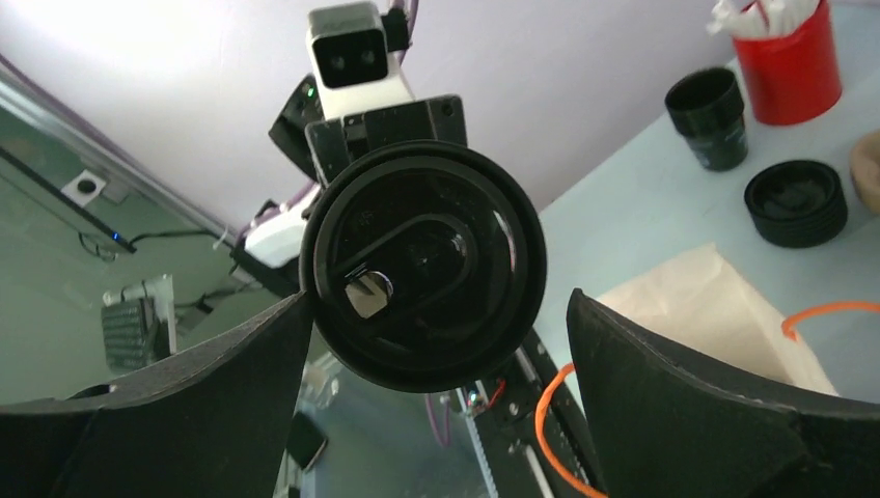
- Q: lateral offset of the lid from the end effector's fingertips. [meters]
- 0.005 m left
- Determine the axial distance between the fingertips and the lid. [meters]
- roughly 0.006 m
